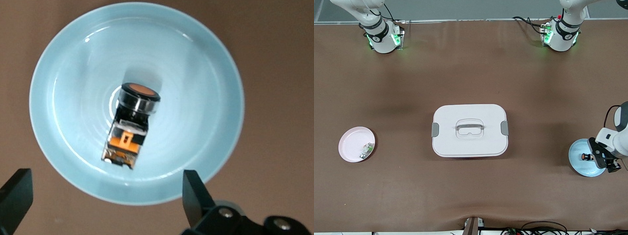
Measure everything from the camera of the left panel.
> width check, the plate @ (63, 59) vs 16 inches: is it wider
No
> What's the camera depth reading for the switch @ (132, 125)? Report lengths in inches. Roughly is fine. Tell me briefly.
About 8 inches from the camera.
